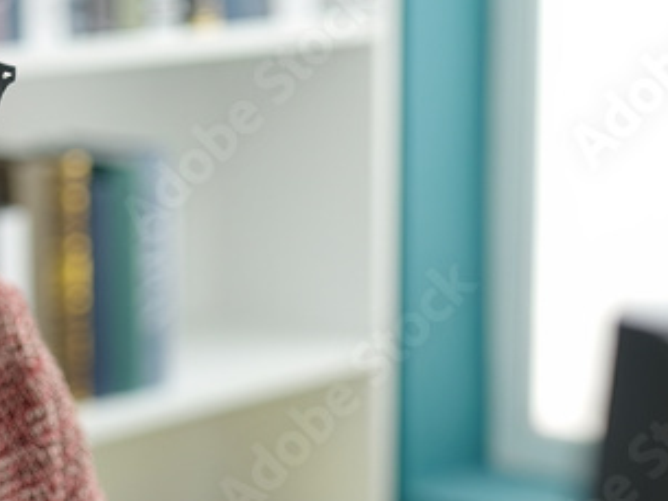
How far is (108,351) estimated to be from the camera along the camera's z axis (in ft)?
7.87

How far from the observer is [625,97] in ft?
9.00

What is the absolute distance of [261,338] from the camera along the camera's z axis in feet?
9.01

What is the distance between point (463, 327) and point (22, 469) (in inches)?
57.7

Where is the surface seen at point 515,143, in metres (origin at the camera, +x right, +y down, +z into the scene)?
(0.25, -0.15, 2.83)

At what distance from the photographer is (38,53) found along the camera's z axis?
217 cm

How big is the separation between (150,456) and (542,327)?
592mm

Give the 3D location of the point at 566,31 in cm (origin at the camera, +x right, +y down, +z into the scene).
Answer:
(32, -30, 278)

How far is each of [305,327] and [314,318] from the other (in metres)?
0.02

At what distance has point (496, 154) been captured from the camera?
9.34 ft

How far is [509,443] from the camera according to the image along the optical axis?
113 inches

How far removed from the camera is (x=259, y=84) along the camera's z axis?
2708 mm

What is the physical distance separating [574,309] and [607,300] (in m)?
0.05

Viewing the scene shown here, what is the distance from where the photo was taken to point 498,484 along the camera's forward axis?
9.17ft

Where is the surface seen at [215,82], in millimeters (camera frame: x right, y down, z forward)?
(-165, -235, 2743)

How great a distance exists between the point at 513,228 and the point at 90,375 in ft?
2.41

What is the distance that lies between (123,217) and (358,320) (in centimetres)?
44

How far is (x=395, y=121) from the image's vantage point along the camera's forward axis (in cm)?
269
